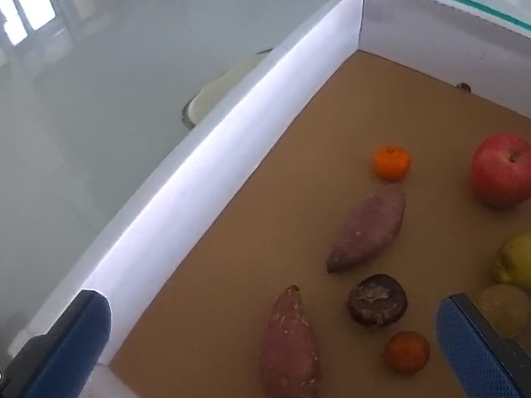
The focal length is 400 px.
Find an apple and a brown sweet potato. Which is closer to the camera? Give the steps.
Apple: pixel (507, 161), depth ≈ 27.9 cm
Brown sweet potato: pixel (288, 343), depth ≈ 23.7 cm
Depths: 23.7 < 27.9
Closer to the camera: brown sweet potato
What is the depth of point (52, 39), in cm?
157.9
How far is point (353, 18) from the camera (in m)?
0.40
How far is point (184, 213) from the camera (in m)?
0.28
